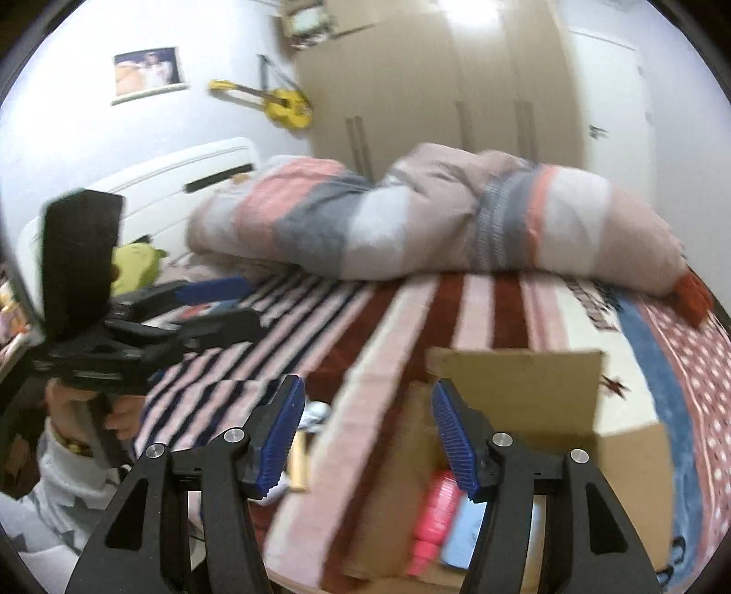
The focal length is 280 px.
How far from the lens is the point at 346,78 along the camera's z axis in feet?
5.288

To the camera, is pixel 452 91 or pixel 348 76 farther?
pixel 348 76

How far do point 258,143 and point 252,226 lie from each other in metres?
1.380

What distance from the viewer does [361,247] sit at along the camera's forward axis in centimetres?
63.2

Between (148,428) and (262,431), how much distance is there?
55.5 centimetres

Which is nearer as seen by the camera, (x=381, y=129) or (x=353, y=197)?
(x=353, y=197)

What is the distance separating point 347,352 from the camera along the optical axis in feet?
1.653

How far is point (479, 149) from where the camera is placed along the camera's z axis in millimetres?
1615

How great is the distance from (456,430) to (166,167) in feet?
4.907

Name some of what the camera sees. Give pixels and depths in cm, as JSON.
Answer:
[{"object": "open cardboard box", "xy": [516, 388], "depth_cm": 19.1}, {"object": "pink bottle", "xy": [434, 521], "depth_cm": 20.8}]

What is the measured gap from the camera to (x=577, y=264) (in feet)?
1.597

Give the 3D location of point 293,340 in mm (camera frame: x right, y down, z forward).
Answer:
(-149, 60, 576)

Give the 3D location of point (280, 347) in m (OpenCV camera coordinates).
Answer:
(-0.173, 0.075, 0.561)

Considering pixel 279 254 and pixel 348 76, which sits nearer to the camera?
pixel 279 254

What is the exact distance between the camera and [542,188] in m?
0.482

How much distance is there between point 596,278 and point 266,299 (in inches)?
34.28

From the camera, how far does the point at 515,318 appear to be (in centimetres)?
47.7

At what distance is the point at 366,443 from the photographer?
13.20 inches
